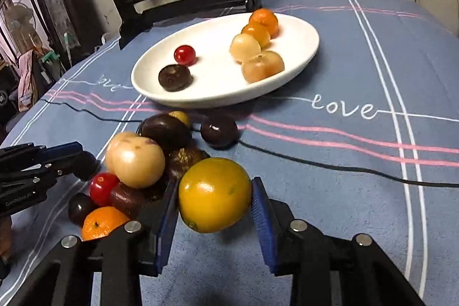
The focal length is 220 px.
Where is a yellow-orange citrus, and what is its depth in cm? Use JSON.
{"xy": [214, 194], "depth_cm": 10.4}
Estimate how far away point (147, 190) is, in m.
0.151
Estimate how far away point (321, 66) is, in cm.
23.7
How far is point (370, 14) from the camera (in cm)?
29.2
